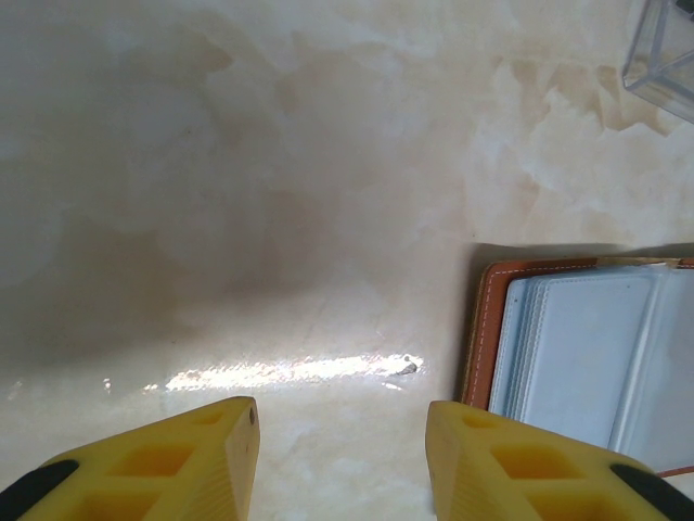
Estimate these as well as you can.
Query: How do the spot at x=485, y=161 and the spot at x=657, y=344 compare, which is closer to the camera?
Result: spot at x=485, y=161
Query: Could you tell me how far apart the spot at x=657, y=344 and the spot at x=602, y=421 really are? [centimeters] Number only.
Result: 3.9
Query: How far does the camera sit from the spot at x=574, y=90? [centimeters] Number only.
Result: 14.2
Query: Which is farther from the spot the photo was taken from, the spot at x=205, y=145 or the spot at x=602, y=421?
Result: spot at x=602, y=421
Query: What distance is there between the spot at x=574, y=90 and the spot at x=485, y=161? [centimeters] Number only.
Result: 4.2
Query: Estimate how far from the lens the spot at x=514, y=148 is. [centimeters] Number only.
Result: 13.8
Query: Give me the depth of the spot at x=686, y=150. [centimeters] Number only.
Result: 16.9
